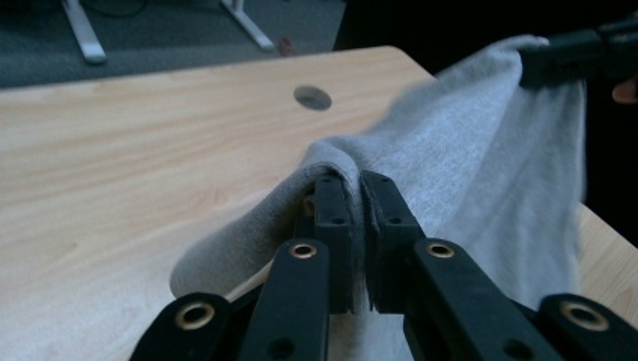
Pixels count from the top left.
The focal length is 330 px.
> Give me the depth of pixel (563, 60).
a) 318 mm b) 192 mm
b)
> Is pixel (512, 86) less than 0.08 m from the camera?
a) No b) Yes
a)
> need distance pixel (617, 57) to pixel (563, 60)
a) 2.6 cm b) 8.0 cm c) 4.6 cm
a)
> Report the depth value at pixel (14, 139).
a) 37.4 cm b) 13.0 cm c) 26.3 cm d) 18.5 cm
c)
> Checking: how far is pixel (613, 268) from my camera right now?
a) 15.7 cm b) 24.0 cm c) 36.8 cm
c)
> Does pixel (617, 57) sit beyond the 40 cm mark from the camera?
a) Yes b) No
b)
